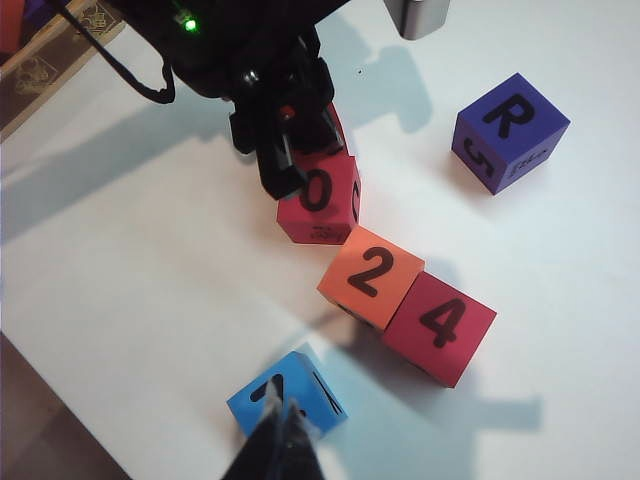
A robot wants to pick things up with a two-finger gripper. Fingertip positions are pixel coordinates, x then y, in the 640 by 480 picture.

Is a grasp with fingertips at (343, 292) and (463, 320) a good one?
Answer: No

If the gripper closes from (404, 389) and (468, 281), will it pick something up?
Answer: Yes

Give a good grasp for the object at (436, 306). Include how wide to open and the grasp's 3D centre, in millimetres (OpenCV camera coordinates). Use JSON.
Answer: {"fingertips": [[370, 358], [432, 259]], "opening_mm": 79, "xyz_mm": [52, 47, 305]}

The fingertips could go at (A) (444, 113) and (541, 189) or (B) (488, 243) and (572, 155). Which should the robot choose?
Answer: A

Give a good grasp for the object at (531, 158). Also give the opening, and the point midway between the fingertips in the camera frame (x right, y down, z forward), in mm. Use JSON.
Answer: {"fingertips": [[465, 99], [558, 177]], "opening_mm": 89, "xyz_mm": [133, -73, 330]}

